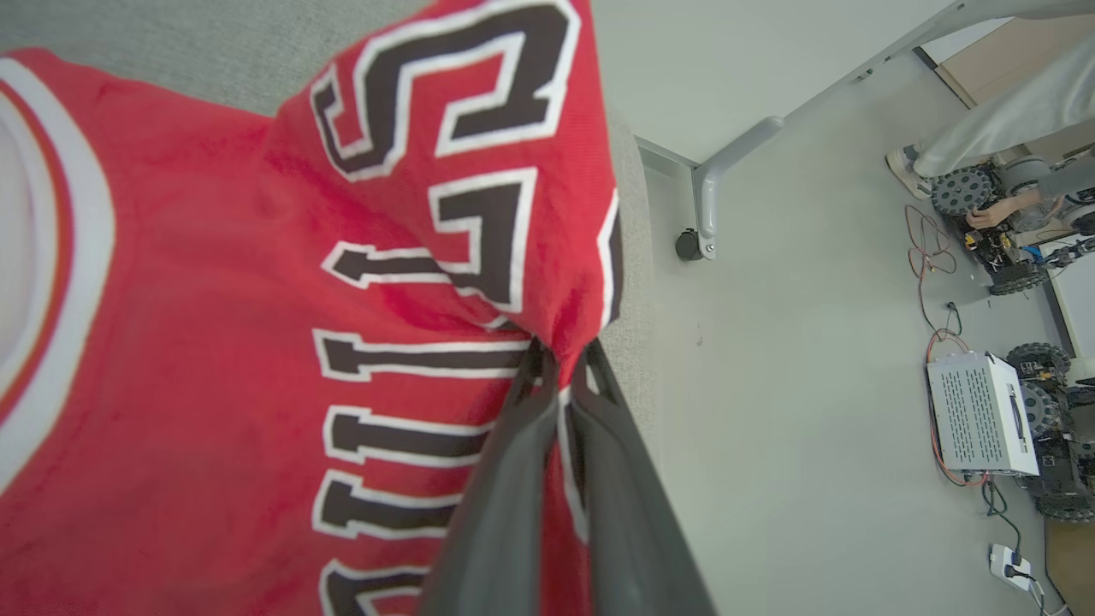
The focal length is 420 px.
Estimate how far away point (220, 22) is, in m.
0.175
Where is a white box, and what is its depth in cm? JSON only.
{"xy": [979, 416], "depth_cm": 112.2}
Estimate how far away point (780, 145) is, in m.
1.239
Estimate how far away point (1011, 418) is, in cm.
109.5
